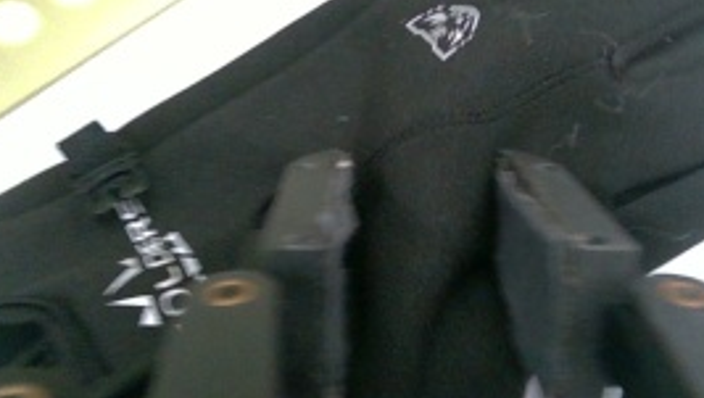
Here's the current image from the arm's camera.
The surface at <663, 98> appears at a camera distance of 9.8 cm.
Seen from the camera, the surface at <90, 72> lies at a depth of 13.9 cm.
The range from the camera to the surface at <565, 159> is 9.8 cm.
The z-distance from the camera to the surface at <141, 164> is 10.0 cm.
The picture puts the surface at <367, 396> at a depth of 8.7 cm.
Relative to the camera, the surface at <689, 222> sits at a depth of 9.3 cm.
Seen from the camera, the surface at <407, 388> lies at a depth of 8.7 cm.
